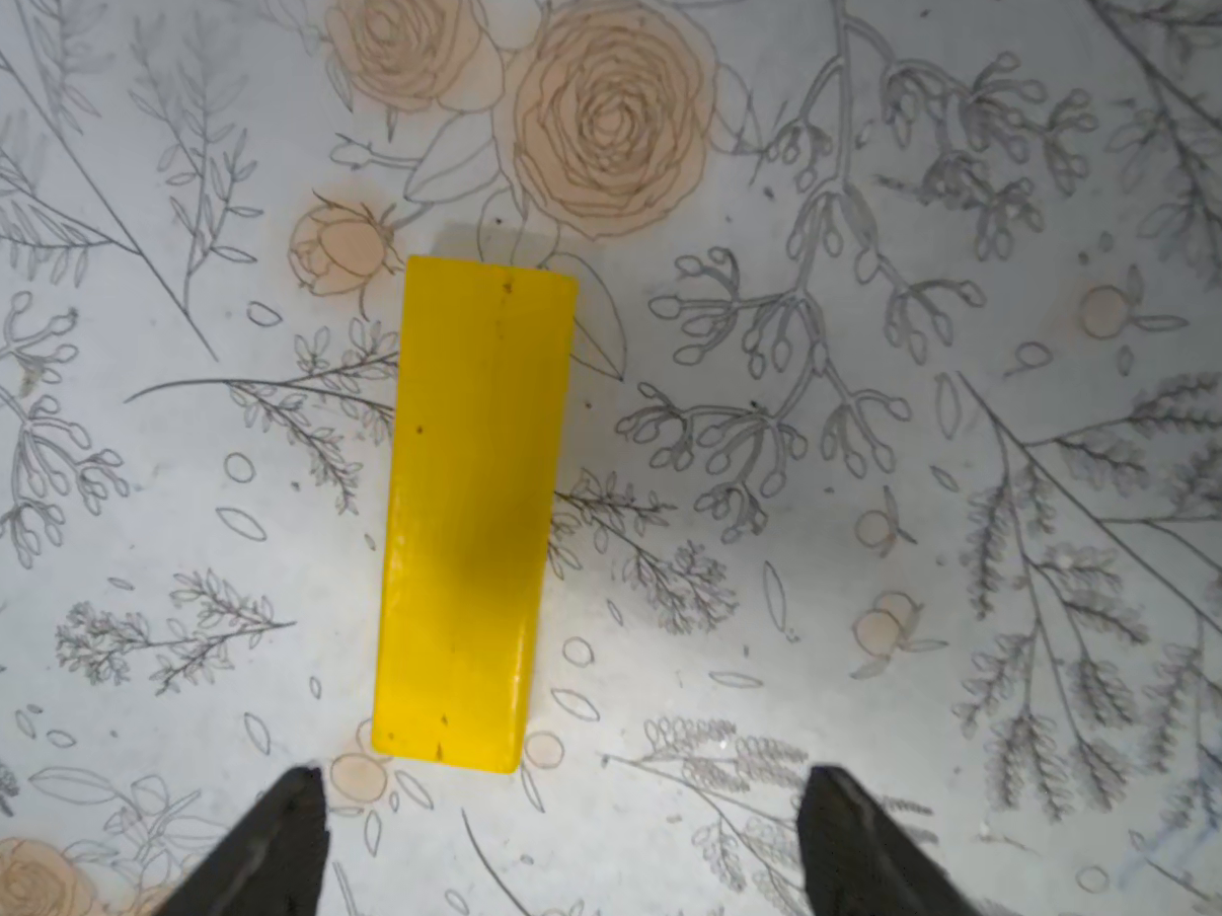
<question>how long the long yellow block is, in centimetres? A rough figure will do.</question>
<answer>approx. 9 cm</answer>
<question>the long yellow block, width
Answer in centimetres. A rough figure will do.</question>
<answer>approx. 3 cm</answer>
<question>what depth is the long yellow block at
Answer in centimetres. A rough figure will do.</question>
<answer>approx. 12 cm</answer>
